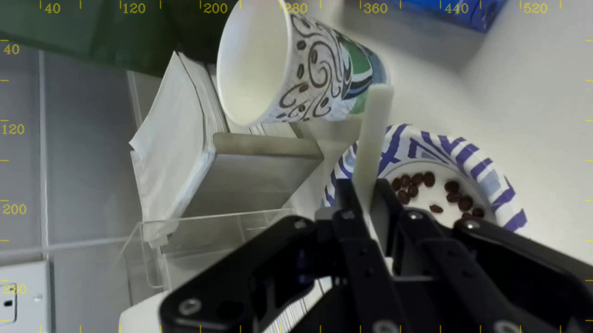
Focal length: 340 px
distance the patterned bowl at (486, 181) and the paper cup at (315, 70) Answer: around 11.8 cm
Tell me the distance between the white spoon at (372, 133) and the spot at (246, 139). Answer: around 14.9 cm
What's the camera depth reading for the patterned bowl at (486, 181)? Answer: around 18.6 cm
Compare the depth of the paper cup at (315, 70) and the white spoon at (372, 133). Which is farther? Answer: the paper cup
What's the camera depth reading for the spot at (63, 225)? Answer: around 35.3 cm
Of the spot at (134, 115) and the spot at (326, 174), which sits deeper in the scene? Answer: the spot at (134, 115)
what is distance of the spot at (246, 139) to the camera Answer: around 28.7 cm
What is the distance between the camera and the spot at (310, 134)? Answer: around 35.0 cm
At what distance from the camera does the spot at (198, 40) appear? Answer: around 46.9 cm
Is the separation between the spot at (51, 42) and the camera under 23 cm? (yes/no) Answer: no
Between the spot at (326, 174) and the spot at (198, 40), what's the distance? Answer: around 28.2 cm
